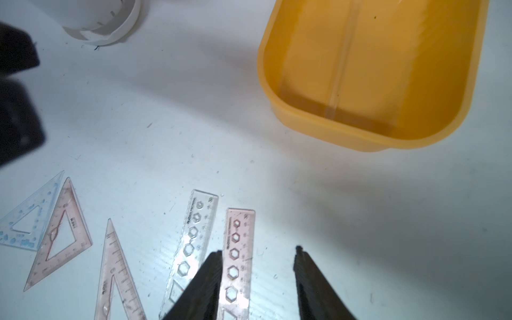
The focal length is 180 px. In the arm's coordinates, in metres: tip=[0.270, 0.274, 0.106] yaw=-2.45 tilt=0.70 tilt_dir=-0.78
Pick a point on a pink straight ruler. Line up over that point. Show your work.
Pink straight ruler: at (244, 235)
Where the gripper would land: (264, 232)
Gap right in the picture ≈ -0.021 m
Gap up in the picture ≈ -0.003 m
Picture right, in the arm's axes = (cos(yaw), sin(yaw)) = (cos(-2.45), sin(-2.45)) = (-0.770, -0.638)
Picture up, in the arm's axes = (-sin(yaw), cos(yaw)) = (0.638, -0.770)
Move = gap right × picture right + gap up × picture up = -0.021 × (-0.770, -0.638) + (-0.003) × (0.638, -0.770) = (0.014, 0.016) m
New position = tip + move = (0.270, 0.274) + (0.014, 0.016) = (0.284, 0.290) m
Distance to move = √(0.014² + 0.016²) = 0.021 m
Lined up before moving (within 0.02 m)? 0.021 ≥ 0.02, so no
